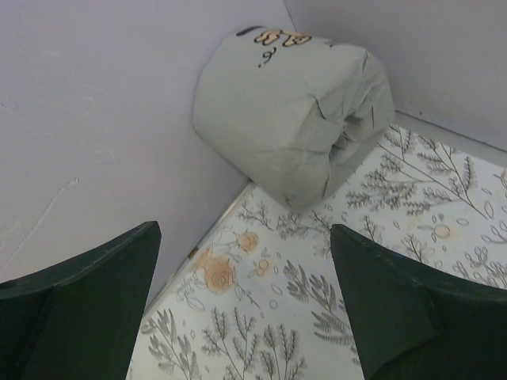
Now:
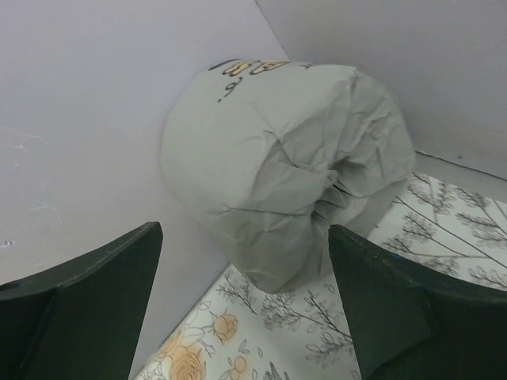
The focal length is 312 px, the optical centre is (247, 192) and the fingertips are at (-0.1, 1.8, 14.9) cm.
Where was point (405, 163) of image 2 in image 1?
[388, 118]
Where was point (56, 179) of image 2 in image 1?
[115, 126]
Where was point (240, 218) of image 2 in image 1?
[287, 155]
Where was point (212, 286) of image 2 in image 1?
[232, 213]
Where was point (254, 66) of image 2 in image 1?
[283, 38]
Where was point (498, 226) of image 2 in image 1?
[442, 161]
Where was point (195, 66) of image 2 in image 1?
[221, 29]
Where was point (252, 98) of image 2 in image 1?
[290, 67]
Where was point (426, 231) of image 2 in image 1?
[396, 166]
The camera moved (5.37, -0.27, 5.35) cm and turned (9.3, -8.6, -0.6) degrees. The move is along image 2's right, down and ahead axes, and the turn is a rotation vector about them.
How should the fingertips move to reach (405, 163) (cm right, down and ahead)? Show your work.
In image 1: (388, 118)
Lens distortion: small
Corrected for the turn = (388, 118) rotated by (-9.3, 8.6, 0.6) degrees = (445, 168)
Shift in x = 445 − 405 = 40 px
Pixels from centre = 445 − 247 = 198 px
Depth = (focal length × move right − pixels from centre × move ahead) ÷ shift = (312 × 5.37 − 198 × 5.35) ÷ 40 = (1675.44 − 1059.3) ÷ 40 = 616.14 ÷ 40 = 15.4 cm
Right of the camera = (x − centre x) × depth ÷ focal length = (405 − 247) × 15.4 ÷ 312 = 7.8 cm
Down from the camera = (y − centre y) × depth ÷ focal length = (163 − 192) × 15.4 ÷ 312 = -1.4 cm
From the fingertips = (right, down, depth) − fingertips = (7.8, -1.4, 15.4) − (-0.1, 1.8, 14.9) = (7.9, -3.2, 0.5) cm
Would the fingertips close on that exact spot? no
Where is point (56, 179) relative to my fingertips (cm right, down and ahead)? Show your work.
In image 1: (115, 126)
Lens distortion: small
Corrected for the turn = (115, 126) rotated by (-9.3, 8.6, 0.6) degrees = (170, 179)
Shift in x = 170 − 56 = 114 px
Pixels from centre = 170 − 247 = -77 px
Depth = (focal length × move right − pixels from centre × move ahead) ÷ shift = (312 × 5.37 − (-77) × 5.35) ÷ 114 = (1675.44 − (-411.95)) ÷ 114 = 2087.39 ÷ 114 = 18.3 cm
Right of the camera = (x − centre x) × depth ÷ focal length = (56 − 247) × 18.3 ÷ 312 = -11.2 cm
Down from the camera = (y − centre y) × depth ÷ focal length = (179 − 192) × 18.3 ÷ 312 = -0.8 cm
From the fingertips = (right, down, depth) − fingertips = (-11.2, -0.8, 18.3) − (-0.1, 1.8, 14.9) = (-11.1, -2.6, 3.4) cm
Would the fingertips close on that exact spot? no
